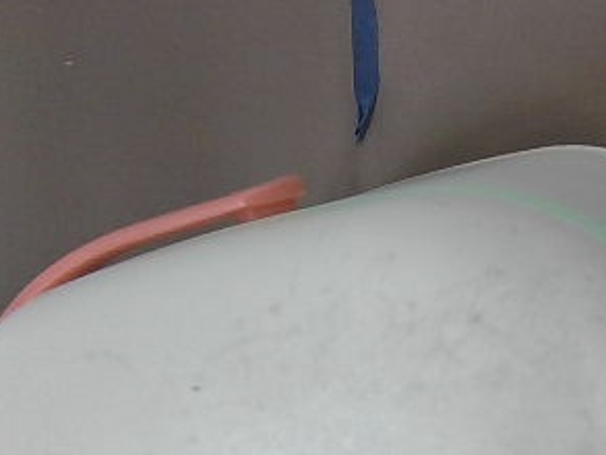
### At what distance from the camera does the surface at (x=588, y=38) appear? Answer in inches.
12.2 in

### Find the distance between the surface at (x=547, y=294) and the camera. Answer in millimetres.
151 mm

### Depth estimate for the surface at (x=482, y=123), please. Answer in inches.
13.1 in

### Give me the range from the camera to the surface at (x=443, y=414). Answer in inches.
6.1 in

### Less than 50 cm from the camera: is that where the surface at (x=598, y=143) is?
yes

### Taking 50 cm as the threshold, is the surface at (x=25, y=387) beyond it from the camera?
no

